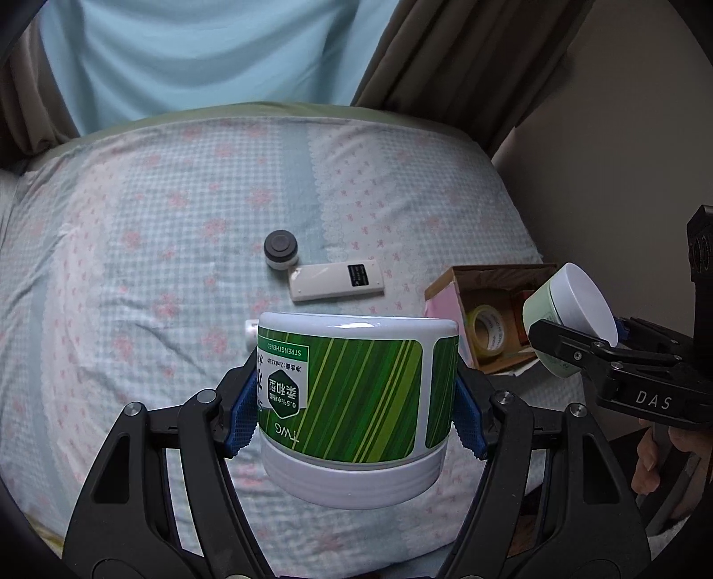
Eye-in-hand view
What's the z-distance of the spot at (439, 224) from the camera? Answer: Approx. 0.566m
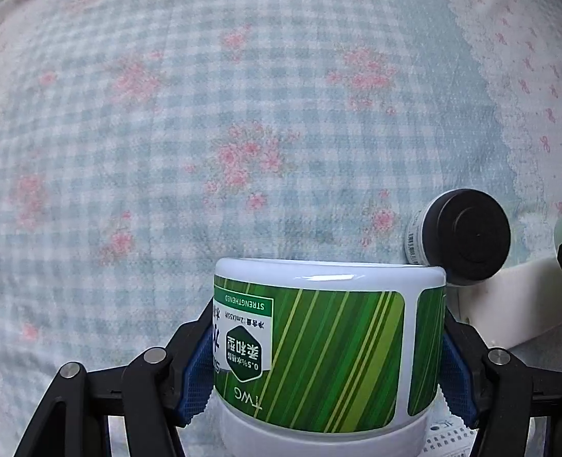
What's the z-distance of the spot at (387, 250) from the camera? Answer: Approx. 0.182m
